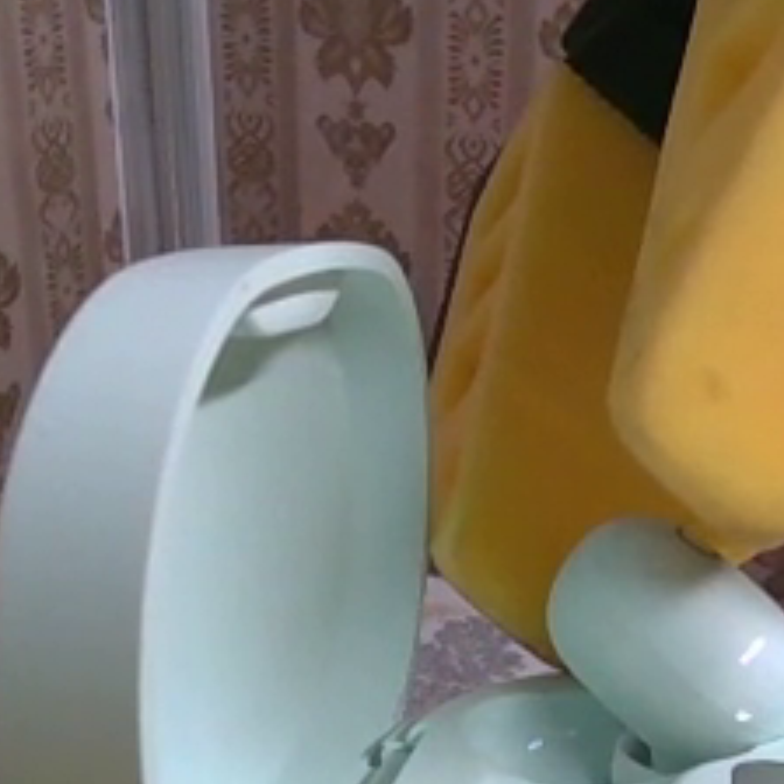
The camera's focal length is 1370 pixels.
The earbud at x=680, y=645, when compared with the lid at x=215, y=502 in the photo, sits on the right.
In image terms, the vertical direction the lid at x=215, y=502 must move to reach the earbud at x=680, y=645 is down.
